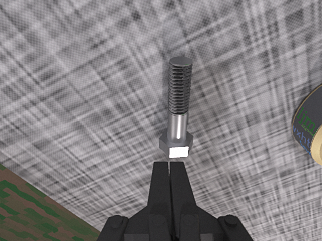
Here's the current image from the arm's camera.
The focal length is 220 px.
Q1. The bolt near (177,109) is less than 200 millimetres from camera, true? Write 1 for yes and 0 for no.
A1. 1

Q2. Depth of pixel (151,59) from the viewer (mm)? Tell me briefly.
A2. Approximately 154 millimetres.

Q3. depth from camera for pixel (299,197)
In mm, please. Answer in a sentence.
A3. It's 283 millimetres away.

Q4. How much deeper does pixel (79,147) sit in the image than pixel (32,84) (mm)? Tell me briefly.
A4. Close to 39 millimetres.

